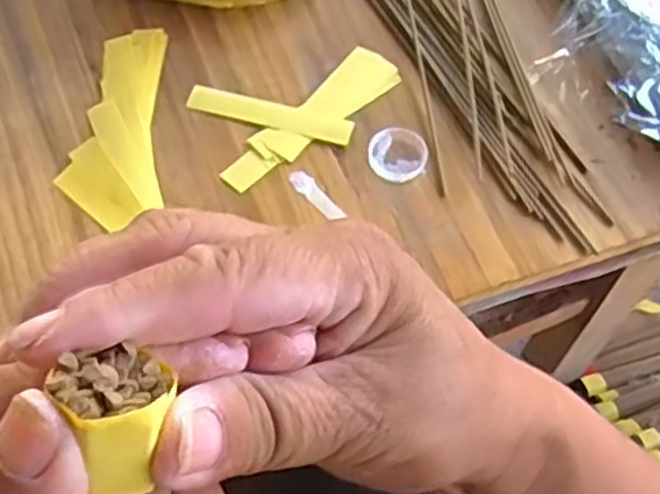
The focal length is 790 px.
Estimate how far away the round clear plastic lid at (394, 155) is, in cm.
51.3
